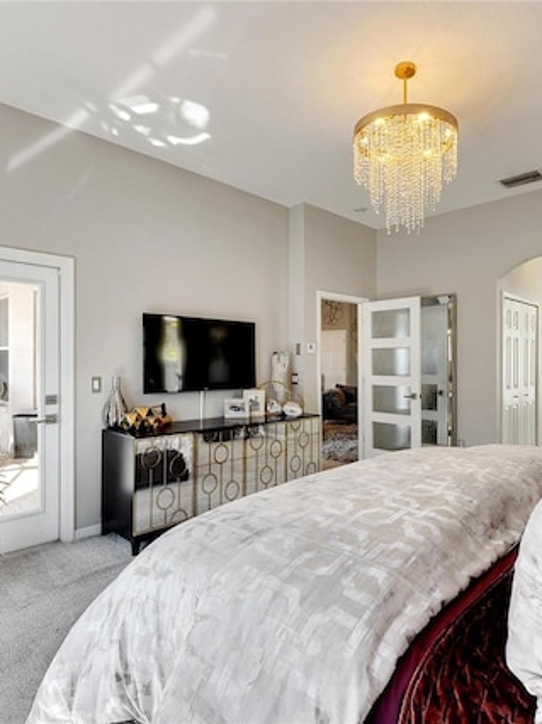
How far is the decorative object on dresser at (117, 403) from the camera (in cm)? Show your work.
Opposite edges: (120, 376), (107, 426)
True size ≈ 38.2 cm
Apparent size = √((120 - 107)² + (426 - 376)²) = 52 px
Focal length ≈ 450 px
Distance = focal length × true size / apparent size = 450 × 38.2 / 52 = 330.6 cm
